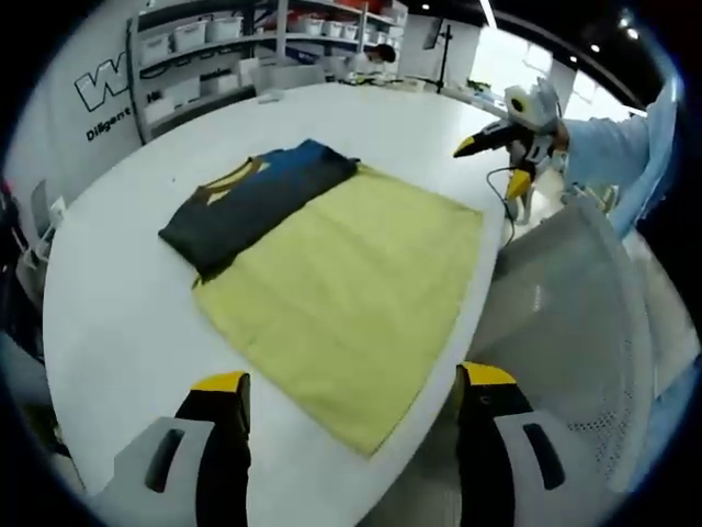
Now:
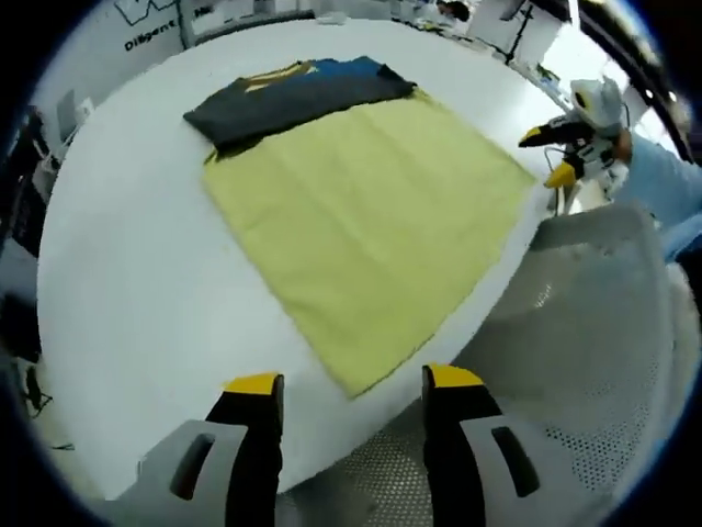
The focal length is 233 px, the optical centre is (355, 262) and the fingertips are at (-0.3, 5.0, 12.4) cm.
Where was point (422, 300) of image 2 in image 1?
[403, 367]
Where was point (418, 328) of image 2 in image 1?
[405, 390]
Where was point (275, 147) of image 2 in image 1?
[250, 262]
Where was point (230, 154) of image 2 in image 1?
[213, 275]
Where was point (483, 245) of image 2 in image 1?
[445, 304]
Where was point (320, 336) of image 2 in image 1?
[330, 416]
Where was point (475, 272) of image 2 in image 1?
[443, 330]
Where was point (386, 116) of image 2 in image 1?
[340, 204]
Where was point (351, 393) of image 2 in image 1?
[366, 454]
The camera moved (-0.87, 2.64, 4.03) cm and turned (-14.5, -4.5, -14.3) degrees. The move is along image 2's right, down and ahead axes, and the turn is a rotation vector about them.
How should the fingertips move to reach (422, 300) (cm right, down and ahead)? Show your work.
Same point in image 1: (403, 367)
Lens distortion: small
Corrected for the turn = (403, 367) rotated by (14.5, 4.5, 14.3) degrees = (399, 314)
Shift in x = 399 - 422 = -23 px
Pixels from centre = 399 - 355 = 44 px
Depth = (focal length * move right - pixels from centre * move ahead) / shift = (233 * (-0.87) - 44 * 4.03) / (-23) = (-202.71 - 177.32) / (-23) = -380.03 / (-23) = 16.5 cm
Right of the camera ~ 5.0 cm
Down from the camera ~ 2.8 cm
Offset = (right, down, depth) - fingertips = (5.0, 2.8, 16.5) - (-0.3, 5.0, 12.4) = (5.3, -2.2, 4.1) cm
Would the fingertips close on that exact spot? no
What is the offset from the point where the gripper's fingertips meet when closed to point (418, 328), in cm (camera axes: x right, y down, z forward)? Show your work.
Same point in image 1: (405, 390)
Lens distortion: large, but it has little effect on this depth
Corrected for the turn = (405, 390) rotated by (14.5, 4.5, 14.3) degrees = (395, 332)
Shift in x = 395 - 418 = -23 px
Pixels from centre = 395 - 355 = 40 px
Depth = (focal length * move right - pixels from centre * move ahead) / shift = (233 * (-0.87) - 40 * 4.03) / (-23) = (-202.71 - 161.2) / (-23) = -363.91 / (-23) = 15.8 cm
Right of the camera ~ 4.5 cm
Down from the camera ~ 4.7 cm
Offset = (right, down, depth) - fingertips = (4.5, 4.7, 15.8) - (-0.3, 5.0, 12.4) = (4.8, -0.3, 3.4) cm
Would the fingertips close on that exact spot? no
